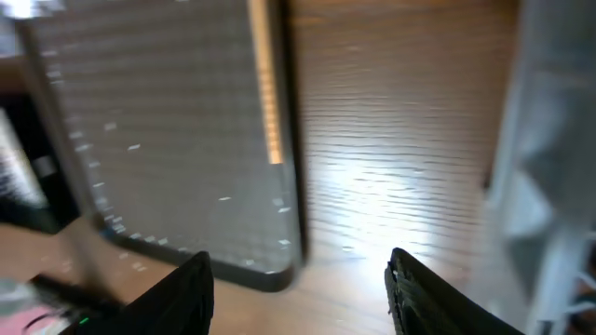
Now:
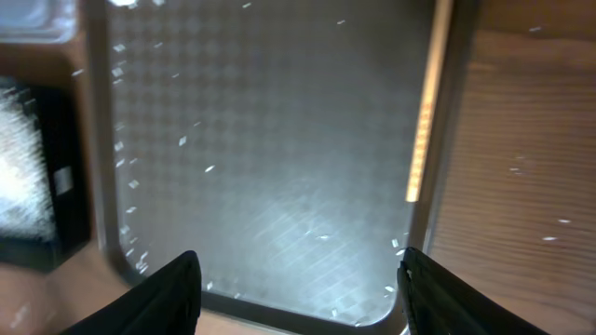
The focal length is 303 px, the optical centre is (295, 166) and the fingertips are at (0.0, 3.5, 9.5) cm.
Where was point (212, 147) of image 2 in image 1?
[132, 129]
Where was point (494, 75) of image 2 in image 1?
[323, 29]
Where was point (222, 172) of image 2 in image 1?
[144, 148]
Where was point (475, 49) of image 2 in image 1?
[299, 4]
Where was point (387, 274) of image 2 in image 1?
[277, 230]
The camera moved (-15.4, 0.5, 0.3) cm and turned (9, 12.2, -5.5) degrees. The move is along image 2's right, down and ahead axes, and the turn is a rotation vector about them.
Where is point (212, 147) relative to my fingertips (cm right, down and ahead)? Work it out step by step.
Match in image 1: (132, 129)
Lens distortion: small
Without the rotation = (132, 129) rotated by (-9, -12.2, 5.5) degrees = (42, 154)
Disparity in x = 42 − 212 = -170 px
Pixels from centre = 42 − 295 = -253 px
Depth = (focal length × move right − pixels from centre × move ahead) / disparity = (303 × (-15.4) − (-253) × 0.3) / (-170) = (-4666.2 − (-75.9)) / (-170) = -4590.3 / (-170) = 27.0 cm
Right of the camera = (x − centre x) × depth / focal length = (212 − 295) × 27.0 / 303 = -7.4 cm
Down from the camera = (y − centre y) × depth / focal length = (147 − 166) × 27.0 / 303 = -1.7 cm
From the fingertips = (right, down, depth) − fingertips = (-7.4, -1.7, 27.0) − (0.0, 3.5, 9.5) = (-7.4, -5.2, 17.5) cm
Would closing now pinch that exact spot? no
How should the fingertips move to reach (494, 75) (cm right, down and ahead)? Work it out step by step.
Match in image 1: (323, 29)
Lens distortion: small
Without the rotation = (323, 29) rotated by (-9, -12.2, 5.5) degrees = (269, 83)
Disparity in x = 269 − 494 = -225 px
Pixels from centre = 269 − 295 = -26 px
Depth = (focal length × move right − pixels from centre × move ahead) / disparity = (303 × (-15.4) − (-26) × 0.3) / (-225) = (-4666.2 − (-7.8)) / (-225) = -4658.4 / (-225) = 20.7 cm
Right of the camera = (x − centre x) × depth / focal length = (494 − 295) × 20.7 / 303 = 13.6 cm
Down from the camera = (y − centre y) × depth / focal length = (75 − 166) × 20.7 / 303 = -6.2 cm
From the fingertips = (right, down, depth) − fingertips = (13.6, -6.2, 20.7) − (0.0, 3.5, 9.5) = (13.6, -9.7, 11.2) cm
Would closing now pinch that exact spot? no
